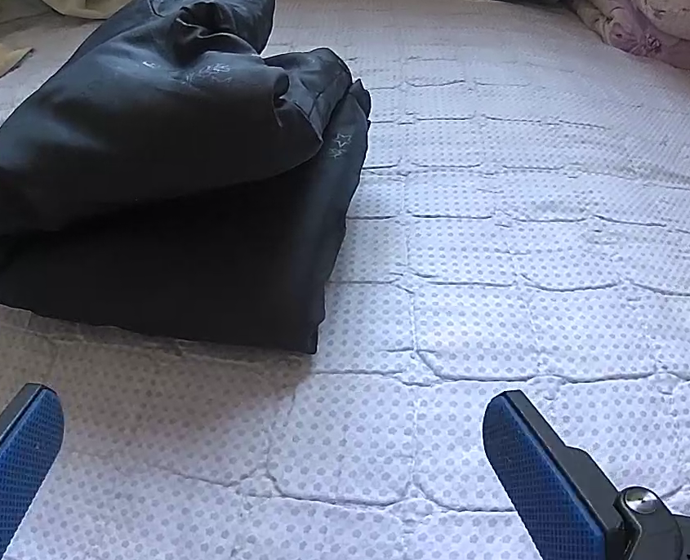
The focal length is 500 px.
Can you tell how far the point at column 407, row 223 is from the camera (inches)? Just the number.
=> 12.1
If you measured straight from the point at column 442, row 180 to the point at column 441, row 381 with a ruler, what would you get (inches)? Just the number.
=> 6.5
Find the depth of the point at column 442, row 180. Answer in inches. Just the number.
=> 13.4
Camera distance of the point at column 441, row 381 (inches)? Just the number.
=> 8.8
How far does the camera sit from the point at column 530, row 375 (inches)? Just the number.
=> 8.7
I'd like the distance from the camera to the point at column 188, row 513. Answer in inches. Just the number.
=> 7.0
